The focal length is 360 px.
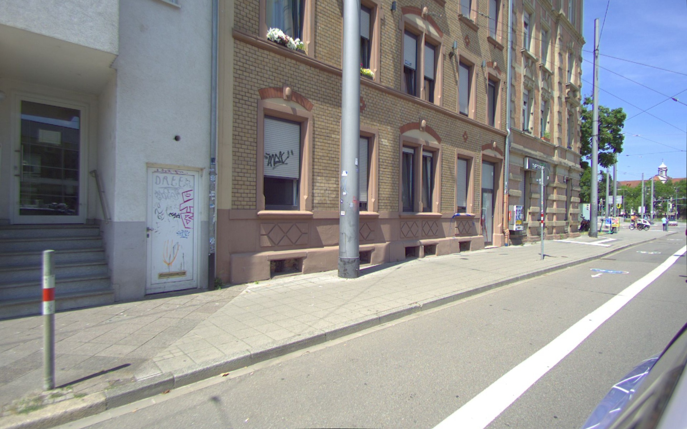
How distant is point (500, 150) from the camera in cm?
1435

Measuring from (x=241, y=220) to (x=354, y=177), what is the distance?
3284 mm

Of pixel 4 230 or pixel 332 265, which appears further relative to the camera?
pixel 332 265

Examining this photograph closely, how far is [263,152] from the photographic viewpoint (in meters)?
7.12

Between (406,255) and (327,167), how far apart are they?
411 cm

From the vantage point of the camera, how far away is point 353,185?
7495 mm

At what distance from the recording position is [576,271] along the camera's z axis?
961 cm

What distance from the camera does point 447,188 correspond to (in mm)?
11726

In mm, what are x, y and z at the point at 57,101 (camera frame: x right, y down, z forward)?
(-5108, -1907, 6453)

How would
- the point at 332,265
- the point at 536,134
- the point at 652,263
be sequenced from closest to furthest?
the point at 332,265 < the point at 652,263 < the point at 536,134

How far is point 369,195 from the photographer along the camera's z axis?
9.40m

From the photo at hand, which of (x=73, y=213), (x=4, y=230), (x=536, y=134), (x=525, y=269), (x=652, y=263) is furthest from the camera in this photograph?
(x=536, y=134)

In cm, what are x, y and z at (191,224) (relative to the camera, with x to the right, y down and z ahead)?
(-263, 25, 634)

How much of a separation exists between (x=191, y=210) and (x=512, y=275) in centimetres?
707

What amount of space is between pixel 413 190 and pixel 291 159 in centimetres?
449

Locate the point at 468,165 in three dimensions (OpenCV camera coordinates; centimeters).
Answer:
(472, -158, 1296)

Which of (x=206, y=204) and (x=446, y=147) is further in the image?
(x=446, y=147)

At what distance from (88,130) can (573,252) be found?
1510 cm

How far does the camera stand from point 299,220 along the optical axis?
773 cm

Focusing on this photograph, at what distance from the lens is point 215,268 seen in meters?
6.47

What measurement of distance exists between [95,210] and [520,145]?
15.7 metres

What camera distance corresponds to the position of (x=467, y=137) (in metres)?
12.5

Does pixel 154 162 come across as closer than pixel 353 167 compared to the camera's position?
Yes
